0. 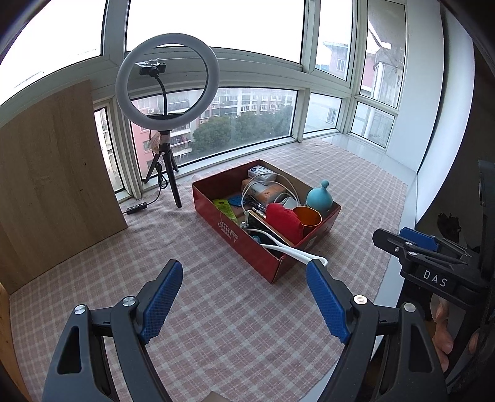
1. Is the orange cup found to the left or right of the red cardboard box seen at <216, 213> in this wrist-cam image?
right
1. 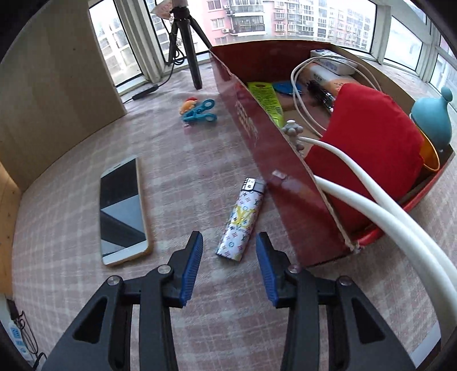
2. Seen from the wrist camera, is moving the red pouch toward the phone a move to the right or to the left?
left
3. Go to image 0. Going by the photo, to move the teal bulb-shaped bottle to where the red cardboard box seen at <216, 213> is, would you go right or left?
left
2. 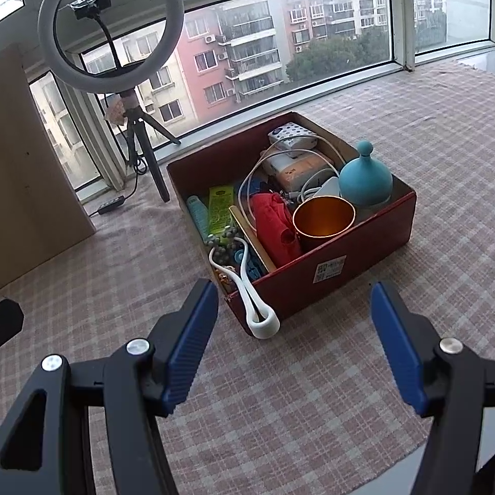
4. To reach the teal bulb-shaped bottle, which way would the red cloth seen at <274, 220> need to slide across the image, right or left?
right
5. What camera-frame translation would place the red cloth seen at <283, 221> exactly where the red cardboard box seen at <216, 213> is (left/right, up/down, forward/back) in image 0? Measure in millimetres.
left: 140 mm, up: 14 mm and forward: 48 mm
